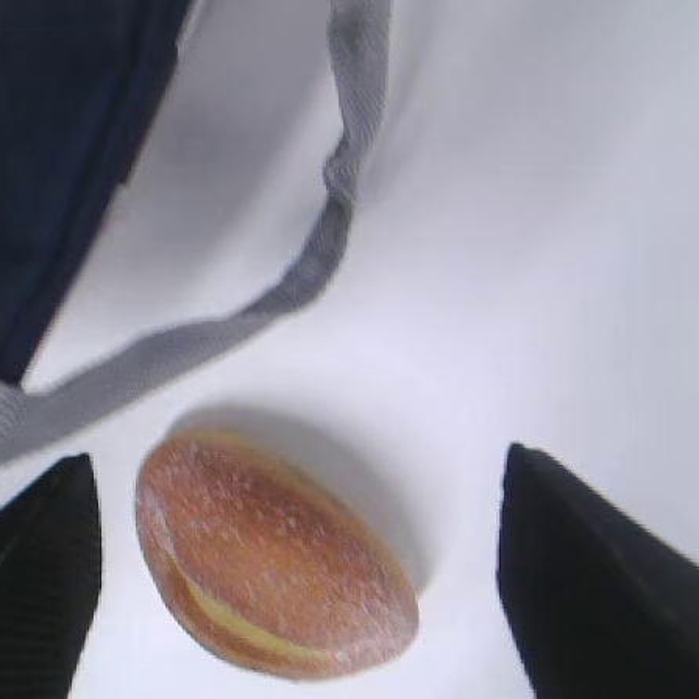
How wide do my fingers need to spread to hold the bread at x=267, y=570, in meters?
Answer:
Close to 0.066 meters.
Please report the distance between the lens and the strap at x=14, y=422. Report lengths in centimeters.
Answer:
Somewhere near 13.8 centimeters.
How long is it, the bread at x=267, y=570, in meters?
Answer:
It comes to about 0.108 meters.
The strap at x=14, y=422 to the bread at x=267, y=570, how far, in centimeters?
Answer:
It comes to 13.2 centimeters.
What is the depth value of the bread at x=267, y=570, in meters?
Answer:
Close to 0.248 meters.
